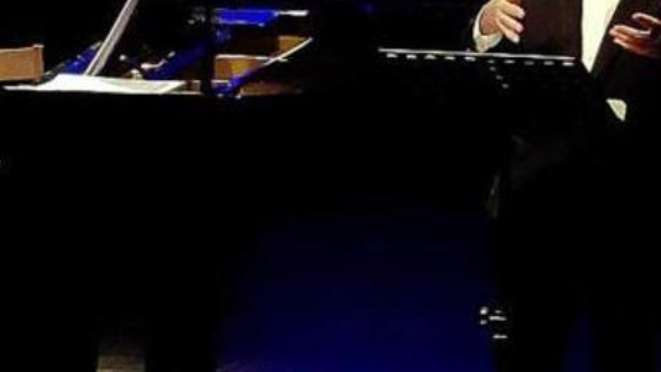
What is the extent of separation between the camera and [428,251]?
609 inches

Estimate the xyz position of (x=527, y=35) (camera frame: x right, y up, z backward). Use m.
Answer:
(0.42, 0.32, -9.25)

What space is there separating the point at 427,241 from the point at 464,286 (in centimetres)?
155

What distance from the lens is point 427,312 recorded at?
1362 centimetres

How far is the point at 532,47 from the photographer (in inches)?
363

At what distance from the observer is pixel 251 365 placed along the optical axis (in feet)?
40.9

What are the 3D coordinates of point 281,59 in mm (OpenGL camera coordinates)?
(-101, 258, -8881)

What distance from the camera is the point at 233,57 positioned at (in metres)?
10.1

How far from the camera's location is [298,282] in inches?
572

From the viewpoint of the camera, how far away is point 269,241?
52.5ft

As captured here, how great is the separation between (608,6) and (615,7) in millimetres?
79

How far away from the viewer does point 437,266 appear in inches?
588

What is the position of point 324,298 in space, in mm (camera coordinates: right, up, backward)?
(-21, -362, -14035)

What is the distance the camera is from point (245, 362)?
1253 centimetres
